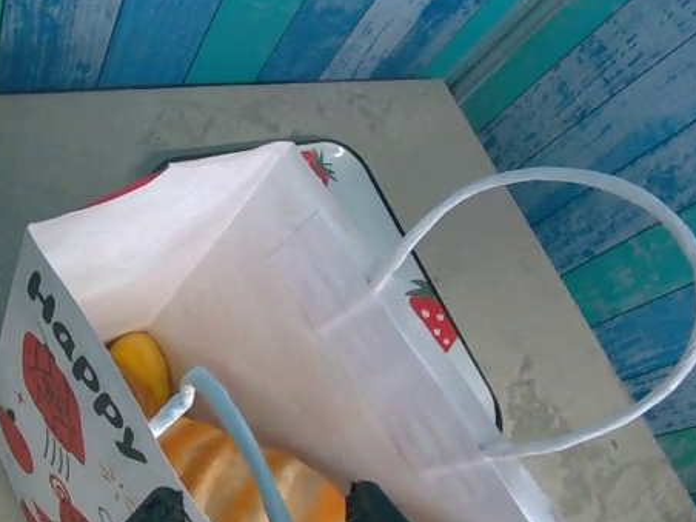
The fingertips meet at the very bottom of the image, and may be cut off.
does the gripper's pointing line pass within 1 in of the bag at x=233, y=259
no
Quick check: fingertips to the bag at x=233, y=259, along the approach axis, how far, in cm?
20.2 cm
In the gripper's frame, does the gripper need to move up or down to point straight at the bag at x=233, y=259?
down
